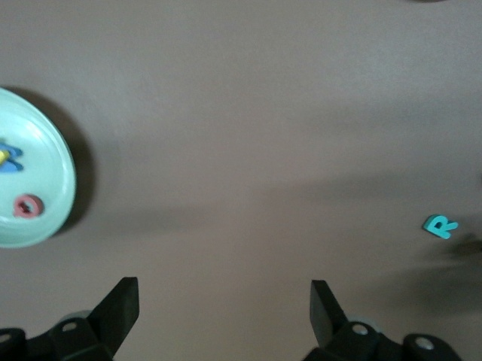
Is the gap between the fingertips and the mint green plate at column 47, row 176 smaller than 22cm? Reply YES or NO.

NO.

